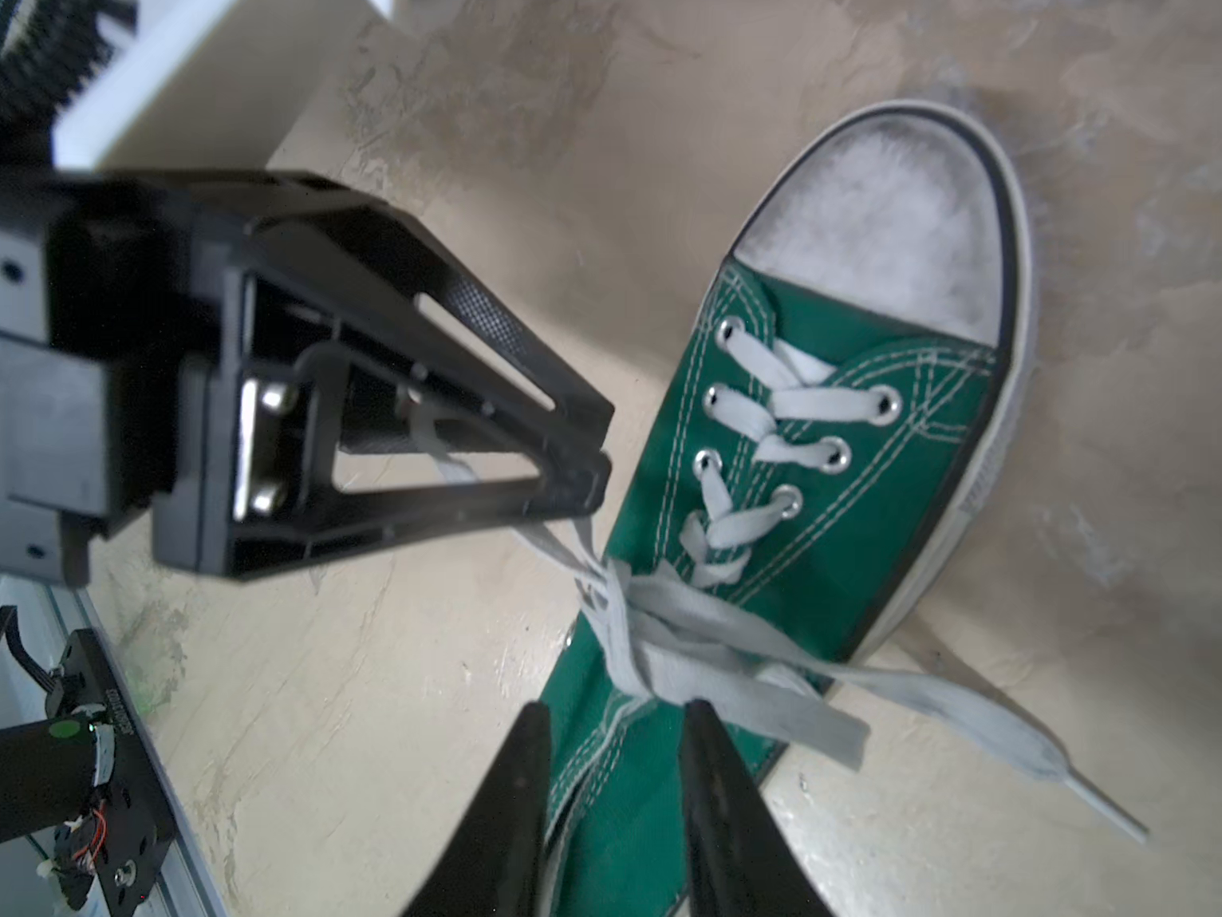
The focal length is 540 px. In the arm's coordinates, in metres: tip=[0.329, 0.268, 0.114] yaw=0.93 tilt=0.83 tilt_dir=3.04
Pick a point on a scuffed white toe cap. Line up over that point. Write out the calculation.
Scuffed white toe cap: at (877, 227)
Going straight down, the gripper lands at: (676, 701)
Error right in the picture: about 0.050 m
Error up in the picture: about 0.105 m
Picture right, in the arm's axes = (cos(yaw), sin(yaw)) = (cos(0.93), sin(0.93)) = (0.598, 0.802)
Picture up, in the arm's axes = (-sin(yaw), cos(yaw)) = (-0.802, 0.598)
Move = error right * picture right + error up * picture up = 0.050 * (0.598, 0.802) + 0.105 * (-0.802, 0.598) = (-0.054, 0.103) m
Goal = tip + move = (0.329, 0.268) + (-0.054, 0.103) = (0.275, 0.371) m
Distance to move = sqrt((-0.054)^2 + 0.103^2) = 0.116 m
Lined up to begin with (within 0.02 m)? 0.116 >= 0.02, so no
